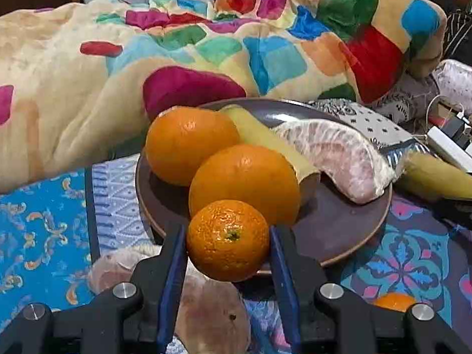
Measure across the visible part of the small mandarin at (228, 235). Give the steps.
True span ≈ 3.2 cm
Edge pixels: (227, 281), (229, 200)
Span in pixels = √((229 - 227)² + (281 - 200)²) = 81 px
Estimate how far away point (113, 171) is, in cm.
24.9
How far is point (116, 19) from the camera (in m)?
0.714
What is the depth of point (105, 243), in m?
0.193
